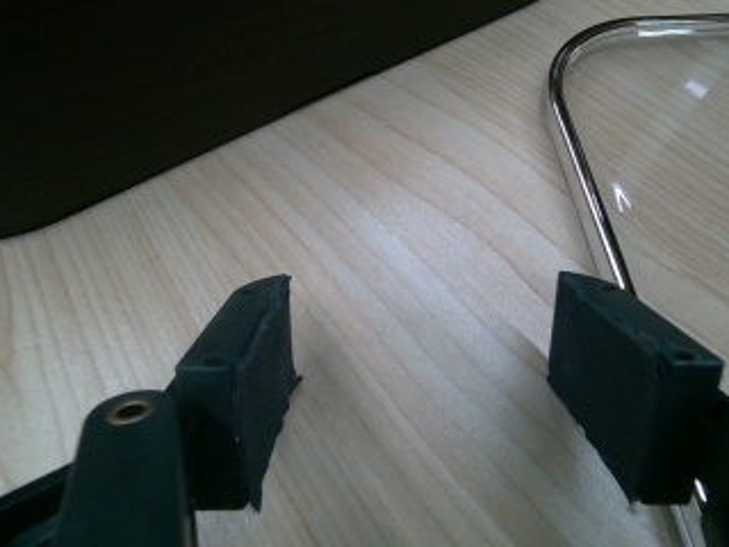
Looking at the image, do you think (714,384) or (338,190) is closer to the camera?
(714,384)

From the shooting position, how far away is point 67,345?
112 mm

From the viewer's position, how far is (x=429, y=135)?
143 mm

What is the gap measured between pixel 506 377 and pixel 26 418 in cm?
10.1

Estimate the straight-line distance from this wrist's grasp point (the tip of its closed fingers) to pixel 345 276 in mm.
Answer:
20

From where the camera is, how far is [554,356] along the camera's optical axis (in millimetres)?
94

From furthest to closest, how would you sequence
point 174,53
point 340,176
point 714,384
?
point 340,176 > point 174,53 > point 714,384

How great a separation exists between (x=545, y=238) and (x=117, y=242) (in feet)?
0.355

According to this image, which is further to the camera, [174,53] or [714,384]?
[174,53]

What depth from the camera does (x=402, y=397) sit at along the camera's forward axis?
104mm

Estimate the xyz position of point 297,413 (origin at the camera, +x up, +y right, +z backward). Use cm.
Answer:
(-2.9, -1.4, -10.3)

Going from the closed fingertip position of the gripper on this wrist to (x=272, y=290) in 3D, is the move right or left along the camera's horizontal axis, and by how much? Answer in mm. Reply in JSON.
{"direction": "left", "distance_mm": 28}

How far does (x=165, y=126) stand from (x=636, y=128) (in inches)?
5.16

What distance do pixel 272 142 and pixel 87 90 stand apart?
1.89 inches

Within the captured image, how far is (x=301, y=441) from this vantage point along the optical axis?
0.327 feet

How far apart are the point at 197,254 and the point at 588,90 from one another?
125 mm

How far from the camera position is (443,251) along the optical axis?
122 millimetres

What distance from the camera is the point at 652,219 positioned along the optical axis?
124 millimetres

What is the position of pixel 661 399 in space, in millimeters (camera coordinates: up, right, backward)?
(-17, 39, -63)

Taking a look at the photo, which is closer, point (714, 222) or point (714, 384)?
point (714, 384)

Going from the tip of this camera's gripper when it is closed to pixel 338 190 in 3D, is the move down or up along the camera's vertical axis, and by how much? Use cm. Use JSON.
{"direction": "up", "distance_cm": 3.1}

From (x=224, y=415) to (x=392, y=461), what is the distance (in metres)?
0.046

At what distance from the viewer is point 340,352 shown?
109 mm

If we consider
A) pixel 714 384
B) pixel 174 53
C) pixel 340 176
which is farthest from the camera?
pixel 340 176

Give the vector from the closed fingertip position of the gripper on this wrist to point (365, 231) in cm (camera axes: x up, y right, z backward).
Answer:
(1.9, -1.2, -1.4)

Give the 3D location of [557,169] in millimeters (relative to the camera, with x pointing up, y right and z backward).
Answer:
(29, 53, -135)

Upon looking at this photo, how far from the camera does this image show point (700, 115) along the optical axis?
14.4cm
